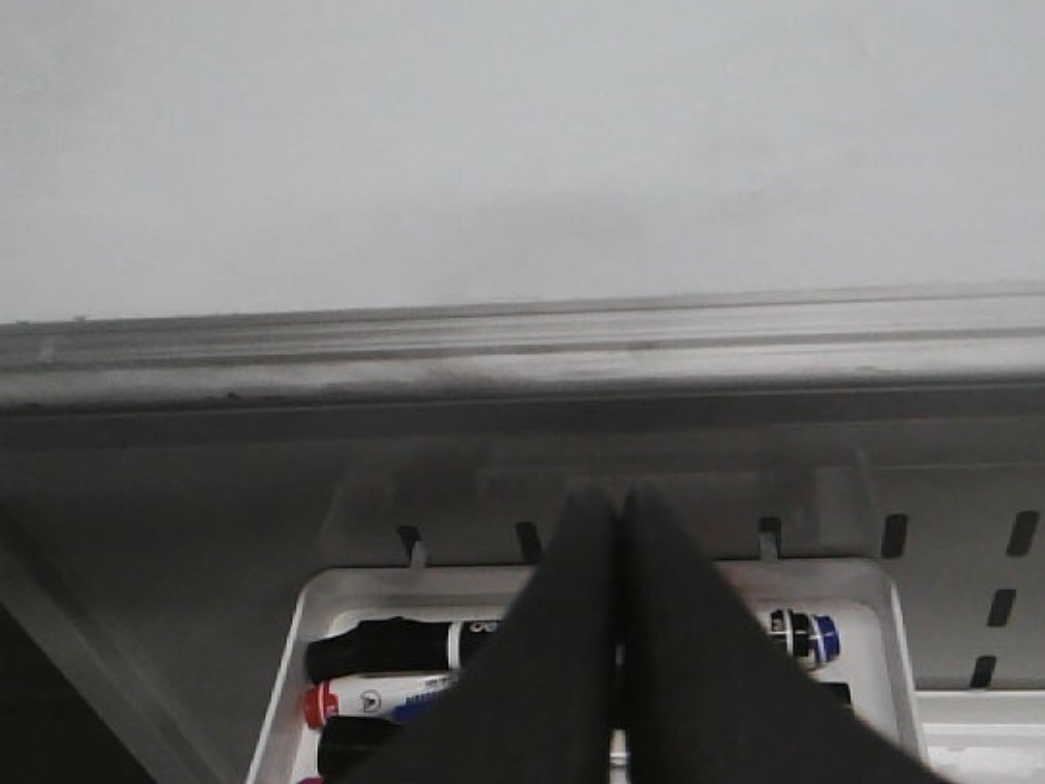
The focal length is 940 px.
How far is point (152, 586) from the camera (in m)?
0.339
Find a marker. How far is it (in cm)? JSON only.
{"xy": [395, 644], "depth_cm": 31.0}
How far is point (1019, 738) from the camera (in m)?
0.348
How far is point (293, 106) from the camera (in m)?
0.209
